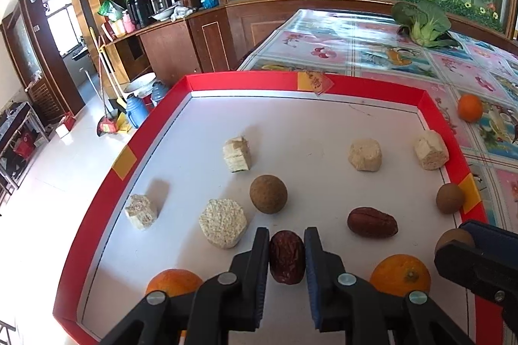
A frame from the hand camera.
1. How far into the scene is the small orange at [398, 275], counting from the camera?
Maybe 3.5 inches.
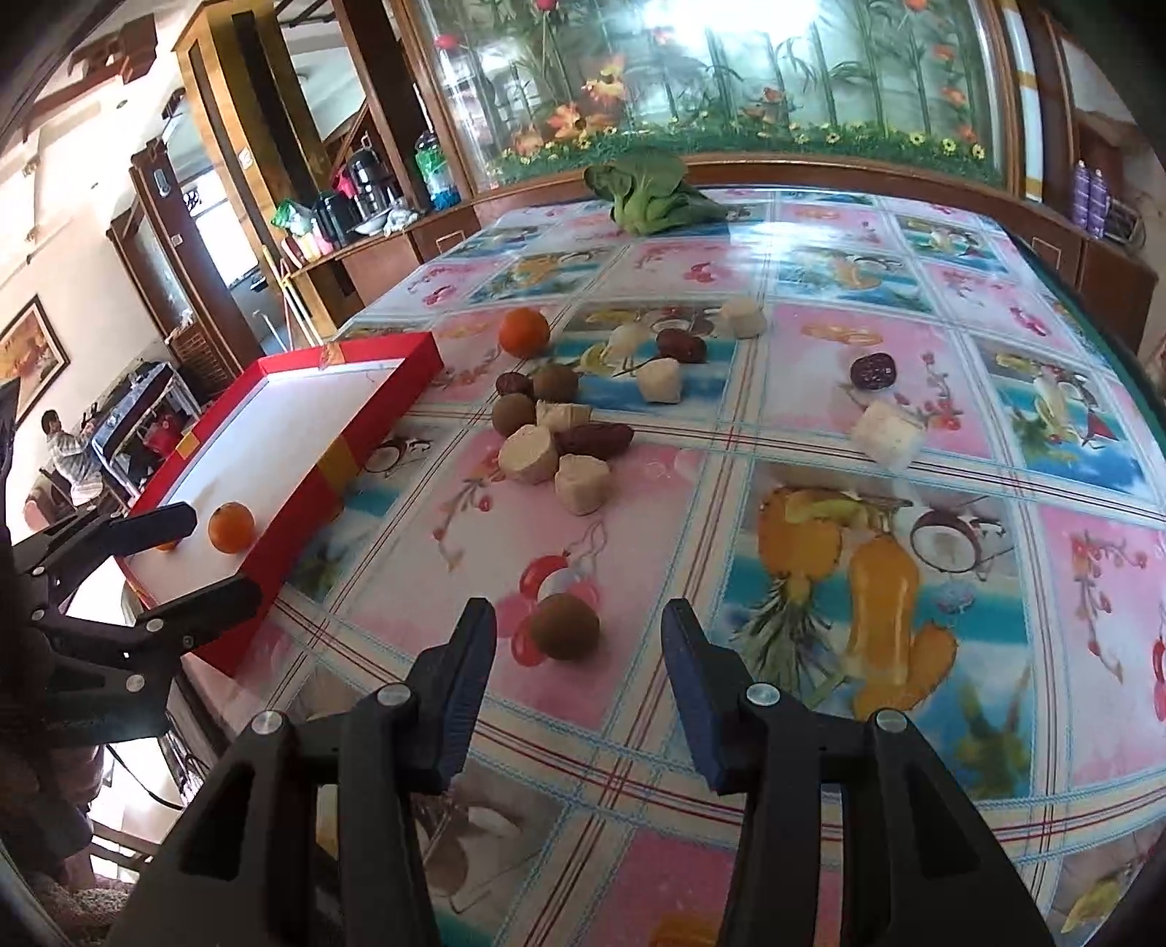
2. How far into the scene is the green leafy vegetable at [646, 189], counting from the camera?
Maybe 15.2 inches.
